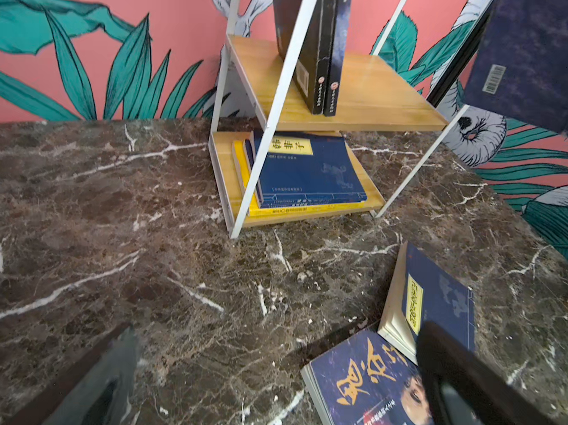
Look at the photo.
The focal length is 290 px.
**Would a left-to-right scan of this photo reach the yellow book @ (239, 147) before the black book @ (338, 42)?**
yes

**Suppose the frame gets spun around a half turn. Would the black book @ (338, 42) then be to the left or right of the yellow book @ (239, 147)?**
left

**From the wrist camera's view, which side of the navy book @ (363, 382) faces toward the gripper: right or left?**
left

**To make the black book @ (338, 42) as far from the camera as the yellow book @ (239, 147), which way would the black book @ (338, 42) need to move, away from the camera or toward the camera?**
away from the camera

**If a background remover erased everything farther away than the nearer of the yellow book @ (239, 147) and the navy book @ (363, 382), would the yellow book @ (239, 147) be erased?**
yes

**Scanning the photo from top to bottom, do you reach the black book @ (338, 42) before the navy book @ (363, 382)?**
yes

